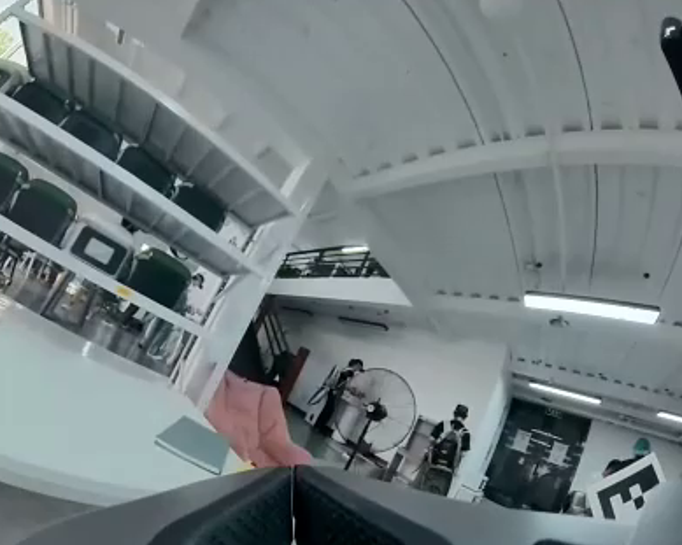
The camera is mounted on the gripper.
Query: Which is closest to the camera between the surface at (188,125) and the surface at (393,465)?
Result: surface at (188,125)
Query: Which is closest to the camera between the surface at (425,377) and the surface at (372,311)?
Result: surface at (425,377)
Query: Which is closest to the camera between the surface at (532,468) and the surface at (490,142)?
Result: surface at (490,142)
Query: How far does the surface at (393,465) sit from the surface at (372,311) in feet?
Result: 10.5
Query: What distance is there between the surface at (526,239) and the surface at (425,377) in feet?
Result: 10.1
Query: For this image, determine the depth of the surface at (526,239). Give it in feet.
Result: 8.1
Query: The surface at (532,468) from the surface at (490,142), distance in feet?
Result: 22.6
